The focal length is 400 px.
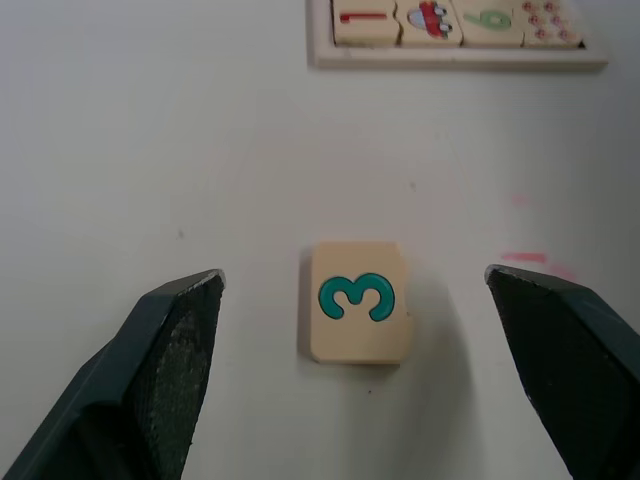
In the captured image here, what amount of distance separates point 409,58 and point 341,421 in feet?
0.50

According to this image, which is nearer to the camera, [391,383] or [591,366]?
[591,366]

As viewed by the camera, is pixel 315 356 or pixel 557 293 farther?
pixel 315 356

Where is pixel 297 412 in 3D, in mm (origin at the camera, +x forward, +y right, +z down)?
(110, -6, 49)

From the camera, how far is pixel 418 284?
129mm

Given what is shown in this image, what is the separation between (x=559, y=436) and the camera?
0.07 metres

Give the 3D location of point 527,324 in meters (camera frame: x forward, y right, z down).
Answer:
(0.084, 0.044, 0.018)

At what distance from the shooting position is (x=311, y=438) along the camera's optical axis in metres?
0.11

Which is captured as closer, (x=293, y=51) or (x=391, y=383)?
(x=391, y=383)

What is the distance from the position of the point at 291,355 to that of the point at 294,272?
0.089 ft

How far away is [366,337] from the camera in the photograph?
0.11 m

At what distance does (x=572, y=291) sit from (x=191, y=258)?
10.9 centimetres

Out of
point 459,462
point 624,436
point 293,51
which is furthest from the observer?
point 293,51

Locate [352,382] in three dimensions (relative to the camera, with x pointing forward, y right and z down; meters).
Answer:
(0.114, 0.009, 0.042)

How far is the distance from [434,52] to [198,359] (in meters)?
0.17

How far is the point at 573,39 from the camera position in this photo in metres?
0.19

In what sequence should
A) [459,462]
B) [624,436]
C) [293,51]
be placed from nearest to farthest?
[624,436] → [459,462] → [293,51]

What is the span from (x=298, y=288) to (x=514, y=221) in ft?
0.26

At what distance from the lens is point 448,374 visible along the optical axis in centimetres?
11.5

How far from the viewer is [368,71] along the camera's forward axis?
0.582 feet

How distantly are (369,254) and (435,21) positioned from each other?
128mm

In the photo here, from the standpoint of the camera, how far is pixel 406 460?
0.10 m

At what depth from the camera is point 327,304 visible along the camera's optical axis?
0.374 feet
